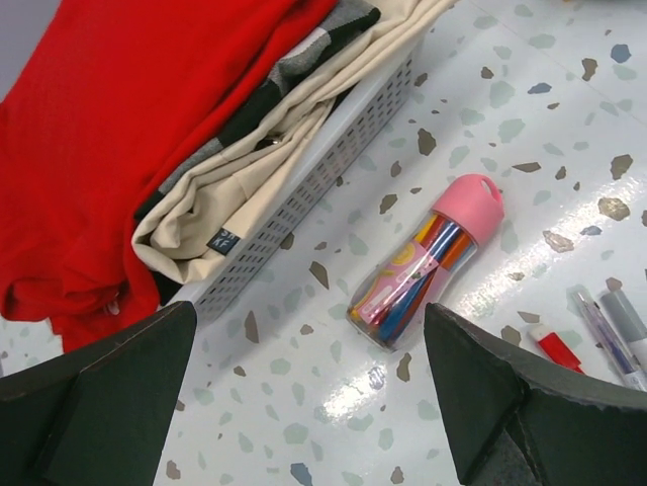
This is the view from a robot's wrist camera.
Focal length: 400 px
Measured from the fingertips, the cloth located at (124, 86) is 17.4 centimeters away.
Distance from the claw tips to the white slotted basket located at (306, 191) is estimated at 15.5 centimeters.
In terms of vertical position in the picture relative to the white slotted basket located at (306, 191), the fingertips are further down.
